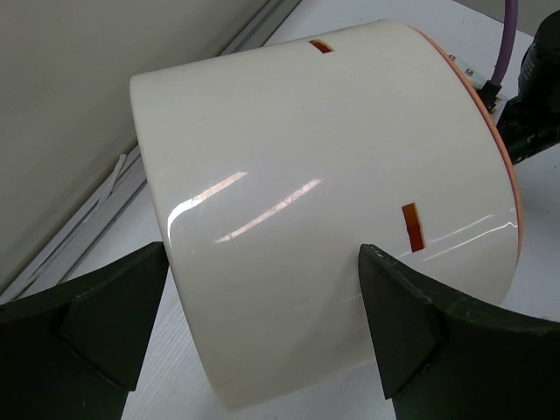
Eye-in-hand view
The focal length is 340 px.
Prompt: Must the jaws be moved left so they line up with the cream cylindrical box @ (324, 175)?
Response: no

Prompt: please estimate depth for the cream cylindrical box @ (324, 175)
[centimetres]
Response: 13.9 centimeters

